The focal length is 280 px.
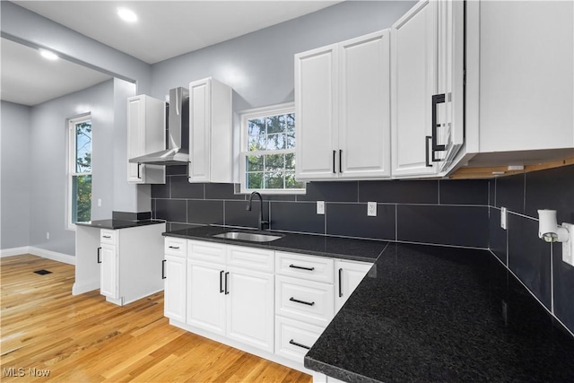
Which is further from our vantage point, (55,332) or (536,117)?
(55,332)

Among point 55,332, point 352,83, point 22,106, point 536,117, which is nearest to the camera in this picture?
point 536,117

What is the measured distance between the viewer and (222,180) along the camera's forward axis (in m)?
2.88

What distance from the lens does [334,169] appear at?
205 cm

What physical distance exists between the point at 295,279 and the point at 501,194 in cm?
133

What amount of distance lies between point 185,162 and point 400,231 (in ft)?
7.49

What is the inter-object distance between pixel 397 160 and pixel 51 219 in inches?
238

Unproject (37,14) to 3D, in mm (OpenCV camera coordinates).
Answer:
(-2335, -1652, 2578)

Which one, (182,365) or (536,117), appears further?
(182,365)

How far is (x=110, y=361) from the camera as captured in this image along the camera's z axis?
6.72 ft

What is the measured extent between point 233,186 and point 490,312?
97.2 inches

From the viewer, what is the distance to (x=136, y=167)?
3.30 m

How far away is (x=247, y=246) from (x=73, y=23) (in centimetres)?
284

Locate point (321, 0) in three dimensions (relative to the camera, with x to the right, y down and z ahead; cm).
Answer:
(30, -166, 240)

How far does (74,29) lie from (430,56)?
3.38 meters

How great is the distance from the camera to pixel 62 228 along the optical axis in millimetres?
4883

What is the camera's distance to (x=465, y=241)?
1.95m

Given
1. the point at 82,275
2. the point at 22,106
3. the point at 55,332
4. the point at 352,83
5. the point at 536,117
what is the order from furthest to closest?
the point at 22,106 → the point at 82,275 → the point at 55,332 → the point at 352,83 → the point at 536,117

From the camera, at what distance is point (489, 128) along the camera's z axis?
56cm

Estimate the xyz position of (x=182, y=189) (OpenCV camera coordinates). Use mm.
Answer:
(-1269, -22, 3350)

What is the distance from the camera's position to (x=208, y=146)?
9.18 ft

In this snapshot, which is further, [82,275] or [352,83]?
[82,275]

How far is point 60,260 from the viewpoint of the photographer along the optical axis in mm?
4883
